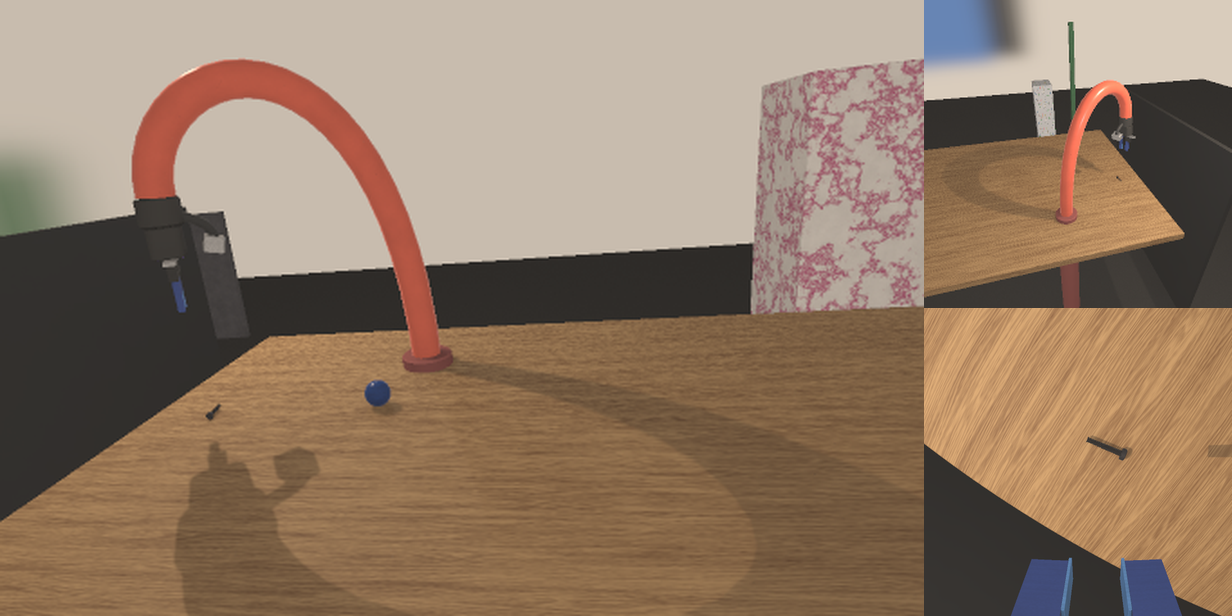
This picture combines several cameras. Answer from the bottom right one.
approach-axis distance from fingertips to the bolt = 0.165 meters.
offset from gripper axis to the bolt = 0.011 meters right, 0.009 meters up.
